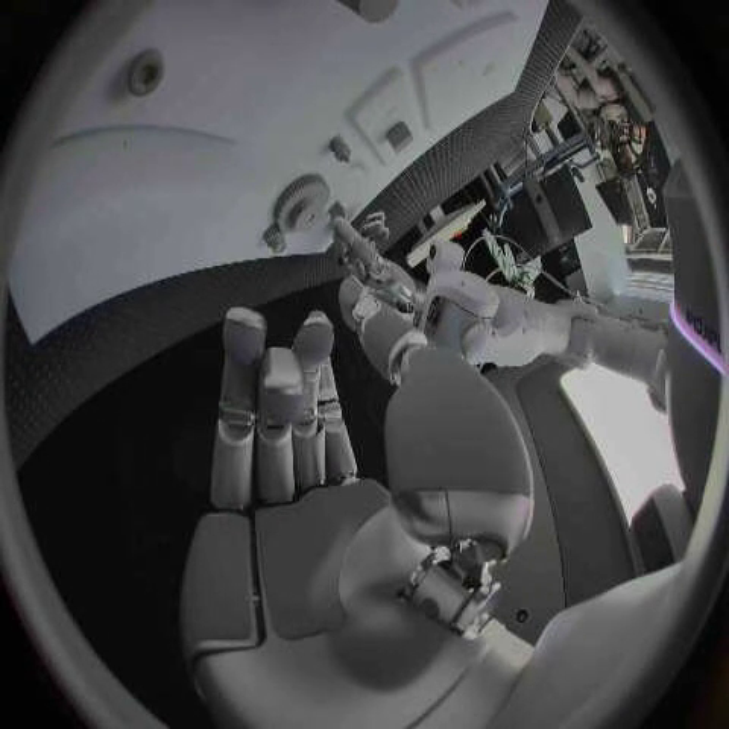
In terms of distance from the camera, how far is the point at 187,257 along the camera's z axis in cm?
13.5

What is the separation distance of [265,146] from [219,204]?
5.0 centimetres

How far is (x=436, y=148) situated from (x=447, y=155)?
0.186 ft

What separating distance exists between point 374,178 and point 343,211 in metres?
0.054

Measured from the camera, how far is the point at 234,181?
11.1 cm

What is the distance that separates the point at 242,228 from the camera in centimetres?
15.9

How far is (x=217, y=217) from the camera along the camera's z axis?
12.8cm

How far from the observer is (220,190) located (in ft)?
0.358

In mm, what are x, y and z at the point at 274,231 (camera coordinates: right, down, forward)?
(-89, -111, 187)

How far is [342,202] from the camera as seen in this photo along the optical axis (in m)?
0.234

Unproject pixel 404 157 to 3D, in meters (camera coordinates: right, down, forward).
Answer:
(0.060, -0.217, 0.213)

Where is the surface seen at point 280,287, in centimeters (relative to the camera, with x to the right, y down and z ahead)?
(-16.6, -12.8, 40.1)

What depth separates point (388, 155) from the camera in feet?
0.609

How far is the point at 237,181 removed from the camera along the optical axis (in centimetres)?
11.3

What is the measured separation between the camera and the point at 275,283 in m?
0.367
